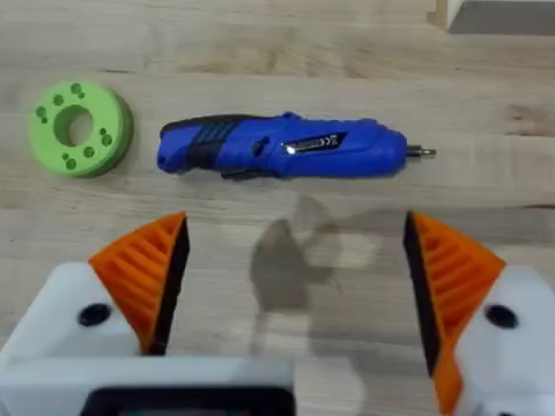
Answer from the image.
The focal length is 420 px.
(1) what's the real distance the spot at (x=32, y=41) to the blue pen-shaped screwdriver seen at (x=282, y=147)
(in m) Leave out the unit.
Solution: 0.278
(2) Looking at this photo, what's the depth of the blue pen-shaped screwdriver seen at (x=282, y=147)? (in m) Leave out the unit.
Solution: 0.330
(3) the depth at the spot at (x=202, y=186)? (in m) Leave out the unit.
Solution: 0.379
(4) The spot at (x=32, y=41) is how far from the camera? (in m) Leave out the unit.
Solution: 0.412
(5) What is the distance between the spot at (x=412, y=361) and the spot at (x=548, y=111), measured point to point? (in m) Leave out the unit.
Solution: 0.237
(6) Let me know the depth of the spot at (x=43, y=245). (in m) Leave out the unit.
Solution: 0.393
(7) Estimate depth: the spot at (x=548, y=111). (in m) Leave out the unit.
Solution: 0.347
(8) Give me the depth of the spot at (x=327, y=299). (in m) Leave out the unit.
Solution: 0.358
